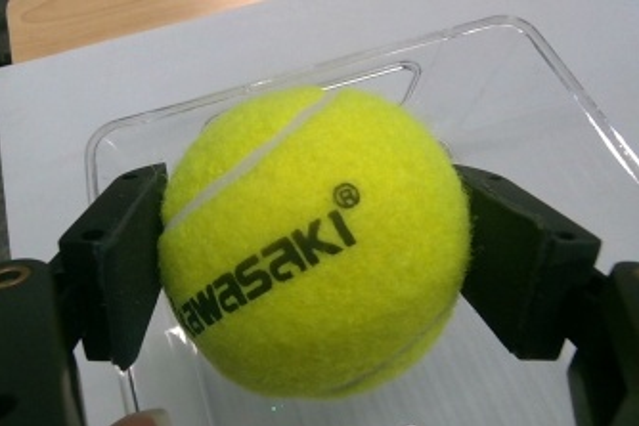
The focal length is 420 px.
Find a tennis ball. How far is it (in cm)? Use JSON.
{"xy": [314, 243], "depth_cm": 7.7}
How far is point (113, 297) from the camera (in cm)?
7.8
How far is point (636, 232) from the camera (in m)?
0.191
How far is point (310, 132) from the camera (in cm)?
8.0
